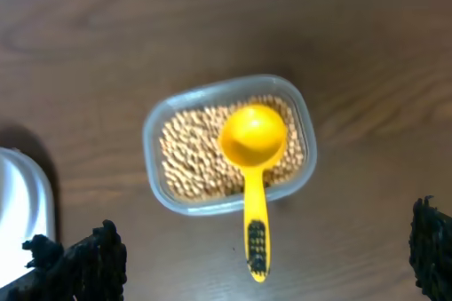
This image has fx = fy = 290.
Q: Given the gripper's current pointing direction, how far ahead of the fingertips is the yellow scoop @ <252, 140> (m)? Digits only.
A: 0.190
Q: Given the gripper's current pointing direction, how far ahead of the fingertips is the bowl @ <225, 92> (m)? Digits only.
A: 0.210
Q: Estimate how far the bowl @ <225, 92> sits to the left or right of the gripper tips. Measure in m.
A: left by 0.033
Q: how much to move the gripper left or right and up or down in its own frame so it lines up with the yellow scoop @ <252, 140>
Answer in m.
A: left by 0.005, down by 0.050
